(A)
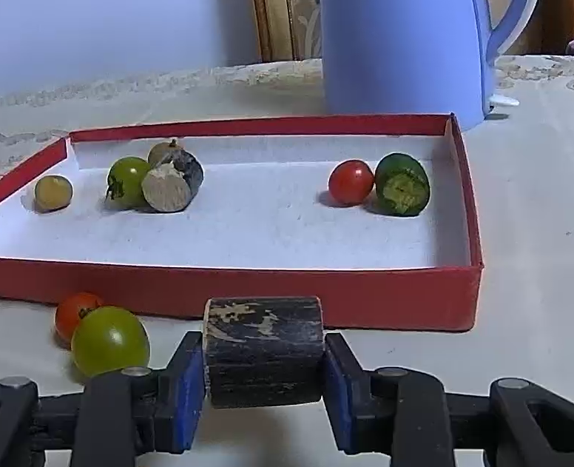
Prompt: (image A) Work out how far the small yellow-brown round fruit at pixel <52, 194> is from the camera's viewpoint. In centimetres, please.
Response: It's about 37.7 cm away.

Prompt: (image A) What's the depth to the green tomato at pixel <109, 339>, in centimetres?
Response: Looks like 21.2 cm.

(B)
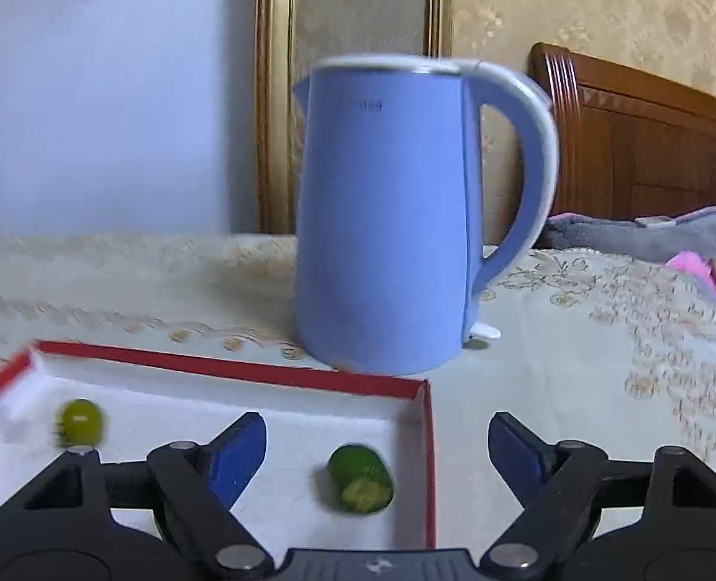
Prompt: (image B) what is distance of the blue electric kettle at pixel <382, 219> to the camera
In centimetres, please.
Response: It's 31.5 cm away.

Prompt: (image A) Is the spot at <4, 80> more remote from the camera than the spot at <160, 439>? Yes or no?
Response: yes

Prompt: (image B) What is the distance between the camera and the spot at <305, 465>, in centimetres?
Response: 25.9 cm, roughly.

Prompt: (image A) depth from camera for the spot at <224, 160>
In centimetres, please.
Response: I'd estimate 41.7 cm.

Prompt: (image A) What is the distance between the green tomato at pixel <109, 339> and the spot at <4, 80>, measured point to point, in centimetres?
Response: They're about 117.3 cm apart.

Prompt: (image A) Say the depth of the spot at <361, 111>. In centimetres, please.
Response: The camera is 45.0 cm from the spot at <361, 111>.

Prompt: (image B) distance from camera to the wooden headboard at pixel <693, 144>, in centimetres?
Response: Depth: 102.9 cm.

